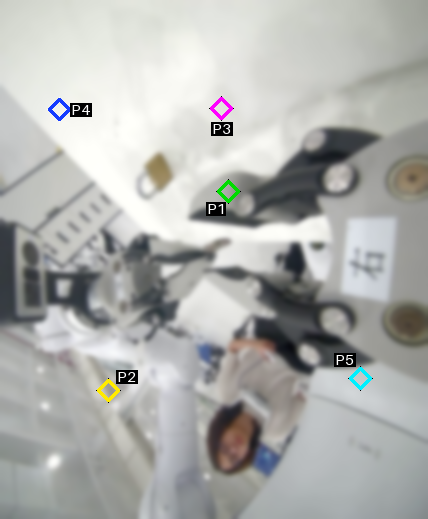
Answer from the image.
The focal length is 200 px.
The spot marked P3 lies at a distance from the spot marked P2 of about 637.7 cm.
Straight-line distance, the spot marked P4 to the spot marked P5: 64.5 cm.
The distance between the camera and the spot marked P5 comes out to 28.5 cm.
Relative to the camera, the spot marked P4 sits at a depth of 28.9 cm.
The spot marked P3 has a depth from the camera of 17.8 cm.
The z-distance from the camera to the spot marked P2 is 485.4 cm.
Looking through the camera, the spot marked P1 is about 8.5 cm away.
